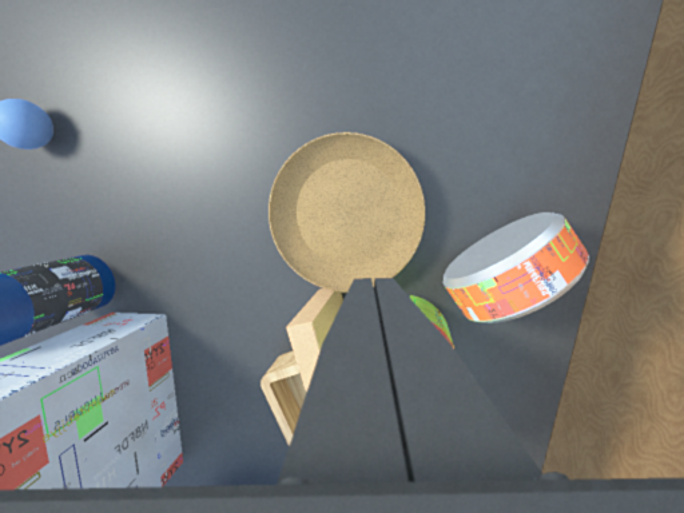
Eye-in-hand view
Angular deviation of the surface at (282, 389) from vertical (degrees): 2
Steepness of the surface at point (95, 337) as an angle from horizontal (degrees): 90
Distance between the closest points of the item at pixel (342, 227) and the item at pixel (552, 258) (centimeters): 2.6
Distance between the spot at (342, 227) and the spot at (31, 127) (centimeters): 27.4
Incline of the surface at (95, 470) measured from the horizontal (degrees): 90
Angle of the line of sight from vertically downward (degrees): 14
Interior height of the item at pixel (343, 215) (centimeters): 1.8
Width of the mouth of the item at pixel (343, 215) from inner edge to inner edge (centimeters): 12.0
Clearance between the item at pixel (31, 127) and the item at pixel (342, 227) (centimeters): 21.1
